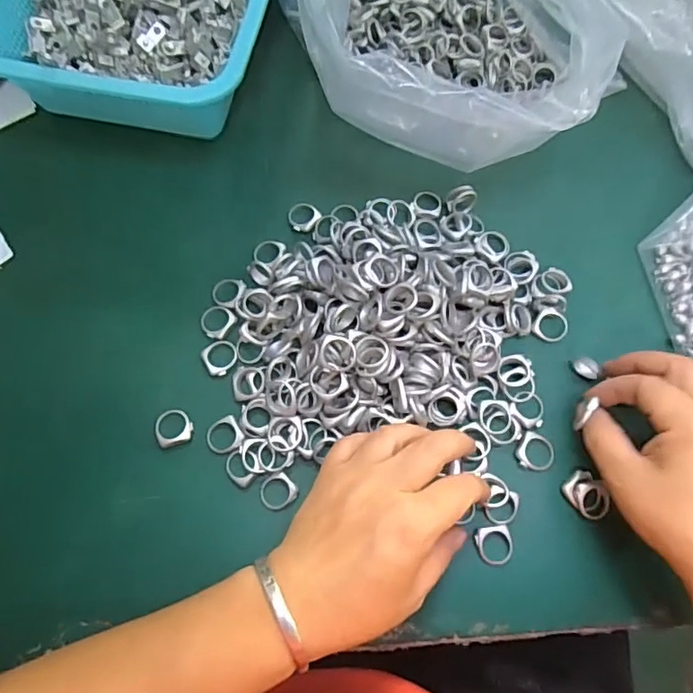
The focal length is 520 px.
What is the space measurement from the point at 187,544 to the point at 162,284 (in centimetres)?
17.2

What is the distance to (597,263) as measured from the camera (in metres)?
0.387

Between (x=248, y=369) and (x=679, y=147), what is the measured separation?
0.376 metres

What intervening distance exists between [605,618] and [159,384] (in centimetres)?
30.6

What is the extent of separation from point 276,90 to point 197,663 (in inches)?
15.54

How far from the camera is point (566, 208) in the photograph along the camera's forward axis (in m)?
0.405

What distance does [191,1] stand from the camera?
35.8cm

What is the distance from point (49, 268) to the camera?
365 mm

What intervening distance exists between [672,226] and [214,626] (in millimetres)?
396

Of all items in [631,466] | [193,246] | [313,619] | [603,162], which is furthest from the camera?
[603,162]

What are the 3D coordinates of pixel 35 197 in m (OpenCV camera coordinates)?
(-0.226, -0.108, 0.380)

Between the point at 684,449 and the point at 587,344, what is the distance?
0.107 metres

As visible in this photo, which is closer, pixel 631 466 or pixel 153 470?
pixel 631 466

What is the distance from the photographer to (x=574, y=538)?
12.55 inches

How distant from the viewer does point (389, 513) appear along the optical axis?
0.863 ft

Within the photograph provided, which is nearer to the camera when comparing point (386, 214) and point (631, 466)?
point (631, 466)

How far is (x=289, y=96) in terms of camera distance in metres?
0.419

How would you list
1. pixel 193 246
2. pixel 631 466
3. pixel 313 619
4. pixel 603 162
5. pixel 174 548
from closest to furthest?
pixel 313 619, pixel 631 466, pixel 174 548, pixel 193 246, pixel 603 162

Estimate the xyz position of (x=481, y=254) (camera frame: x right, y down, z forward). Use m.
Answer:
(0.094, -0.064, 0.364)

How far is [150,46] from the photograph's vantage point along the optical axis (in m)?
0.338

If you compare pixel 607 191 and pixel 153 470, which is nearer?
pixel 153 470

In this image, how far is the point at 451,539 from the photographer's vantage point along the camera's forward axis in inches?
11.83

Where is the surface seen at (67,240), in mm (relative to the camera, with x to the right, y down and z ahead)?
(-197, -75, 370)
